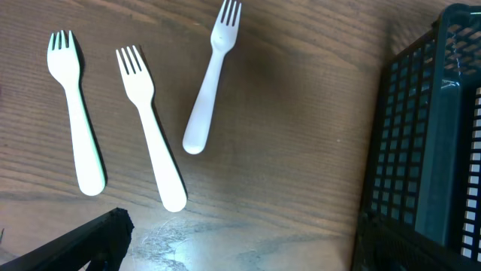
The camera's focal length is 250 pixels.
Does the end effector need a leftward or rightward shift to align with the black basket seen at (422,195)?
(a) right
(b) left
=> (a) right
How far is the black basket from where the picture was taken?
(a) 12 cm
(b) 18 cm
=> (b) 18 cm
